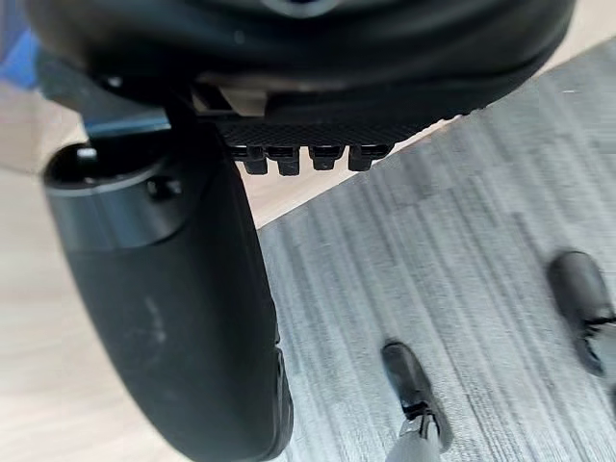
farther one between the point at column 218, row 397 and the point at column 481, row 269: The point at column 481, row 269
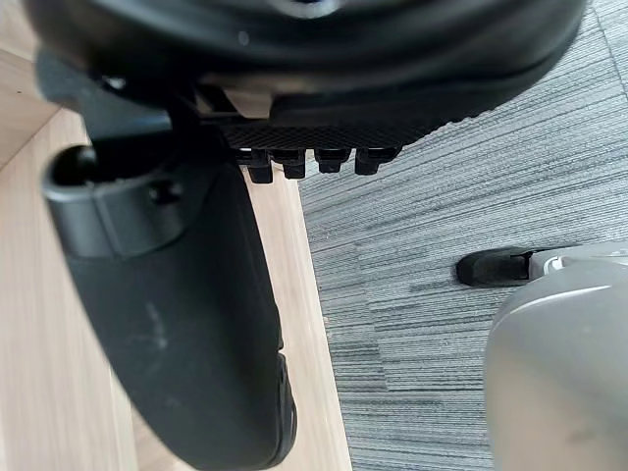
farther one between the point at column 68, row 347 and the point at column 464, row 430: The point at column 464, row 430
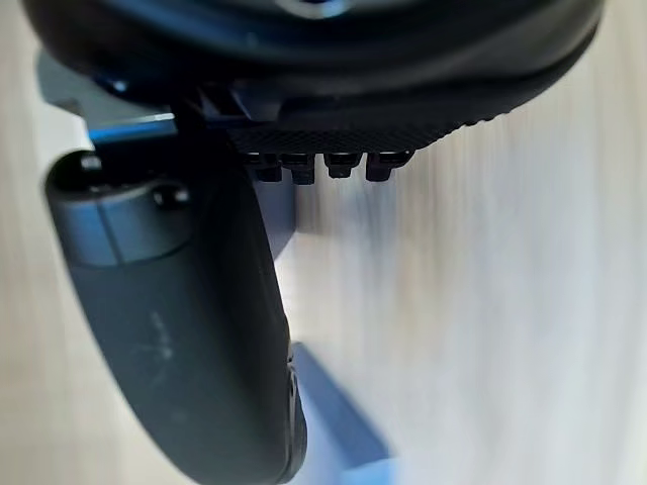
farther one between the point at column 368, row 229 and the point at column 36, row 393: The point at column 36, row 393
